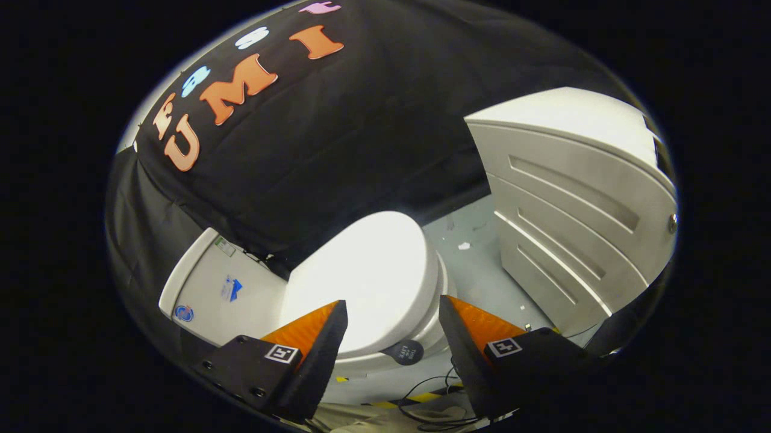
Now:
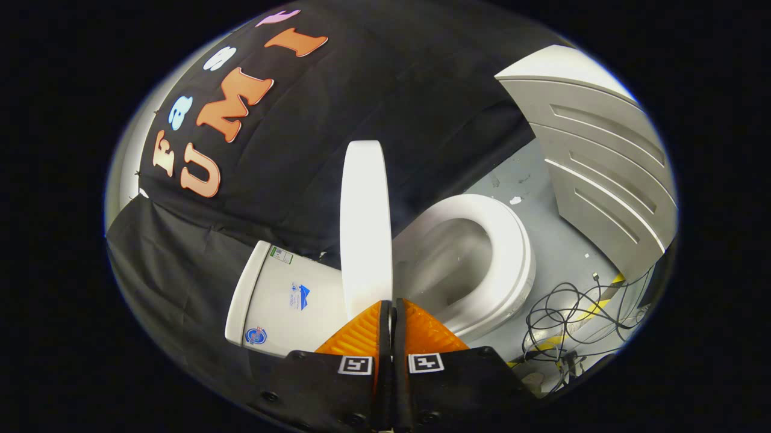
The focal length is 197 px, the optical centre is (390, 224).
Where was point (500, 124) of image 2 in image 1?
[471, 168]
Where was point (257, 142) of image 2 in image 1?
[242, 131]
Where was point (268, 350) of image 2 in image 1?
[193, 329]
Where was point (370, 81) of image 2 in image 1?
[362, 100]
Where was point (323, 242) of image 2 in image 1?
[273, 244]
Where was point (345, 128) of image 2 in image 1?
[325, 139]
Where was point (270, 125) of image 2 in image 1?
[258, 119]
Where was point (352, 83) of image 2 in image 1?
[345, 97]
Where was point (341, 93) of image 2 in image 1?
[332, 105]
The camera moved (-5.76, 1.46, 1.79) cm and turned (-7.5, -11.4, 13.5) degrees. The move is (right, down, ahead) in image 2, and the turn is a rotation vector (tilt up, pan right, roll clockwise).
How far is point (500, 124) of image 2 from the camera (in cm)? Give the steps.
Match in image 1: (471, 168)
Lens distortion: too large to triangulate
Estimated depth: about 80.4 cm
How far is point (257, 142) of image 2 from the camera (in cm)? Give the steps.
Match in image 1: (242, 131)
Lens distortion: too large to triangulate
Estimated depth: about 68.3 cm
